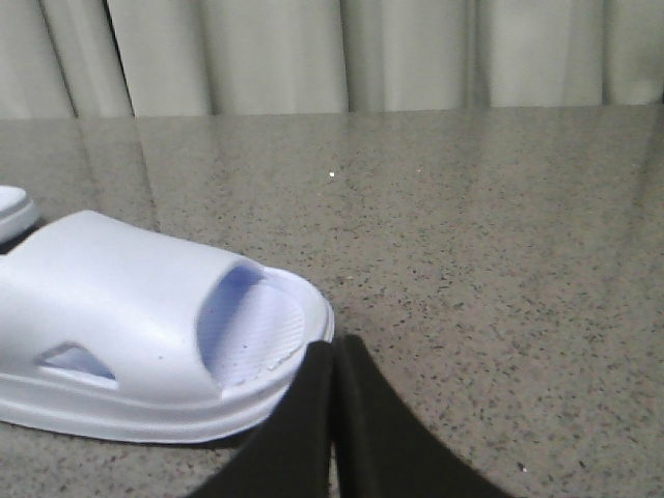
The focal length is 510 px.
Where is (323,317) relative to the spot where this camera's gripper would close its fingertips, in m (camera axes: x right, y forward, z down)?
(-0.006, 0.089, 0.001)

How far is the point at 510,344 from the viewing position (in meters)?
0.23

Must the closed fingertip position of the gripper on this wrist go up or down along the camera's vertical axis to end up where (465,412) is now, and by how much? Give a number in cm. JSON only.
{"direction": "down", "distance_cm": 3.5}

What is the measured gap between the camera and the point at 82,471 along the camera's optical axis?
0.599ft

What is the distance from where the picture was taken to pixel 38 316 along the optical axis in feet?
0.60

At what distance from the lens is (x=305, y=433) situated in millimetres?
76

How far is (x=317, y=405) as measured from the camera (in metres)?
0.08

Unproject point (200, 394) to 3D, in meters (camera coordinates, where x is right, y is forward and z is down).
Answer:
(-0.047, 0.176, 0.054)

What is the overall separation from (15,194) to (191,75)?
0.31 metres

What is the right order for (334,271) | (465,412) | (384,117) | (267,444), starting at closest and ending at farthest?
(267,444)
(465,412)
(334,271)
(384,117)

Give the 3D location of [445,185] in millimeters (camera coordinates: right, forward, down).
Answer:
(85, 396, -41)

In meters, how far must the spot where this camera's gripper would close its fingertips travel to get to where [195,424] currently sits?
0.09

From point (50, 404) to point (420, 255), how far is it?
199 millimetres

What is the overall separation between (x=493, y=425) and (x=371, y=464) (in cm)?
14.0

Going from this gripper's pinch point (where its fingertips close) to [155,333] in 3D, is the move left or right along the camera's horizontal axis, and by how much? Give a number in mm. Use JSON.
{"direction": "left", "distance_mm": 64}

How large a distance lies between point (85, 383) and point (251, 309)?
0.07m

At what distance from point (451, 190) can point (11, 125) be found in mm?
535

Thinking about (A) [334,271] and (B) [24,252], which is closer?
(B) [24,252]

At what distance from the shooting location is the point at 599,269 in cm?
28.1

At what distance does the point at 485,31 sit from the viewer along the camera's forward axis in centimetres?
57.6

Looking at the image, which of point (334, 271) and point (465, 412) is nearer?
point (465, 412)

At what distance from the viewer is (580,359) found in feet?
0.72

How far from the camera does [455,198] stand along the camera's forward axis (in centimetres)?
37.3

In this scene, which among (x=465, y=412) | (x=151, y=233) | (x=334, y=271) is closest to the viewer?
(x=465, y=412)

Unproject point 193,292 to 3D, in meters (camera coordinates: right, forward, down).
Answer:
(-0.056, 0.199, 0.021)

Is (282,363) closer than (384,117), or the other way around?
(282,363)

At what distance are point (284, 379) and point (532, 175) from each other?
0.30 m
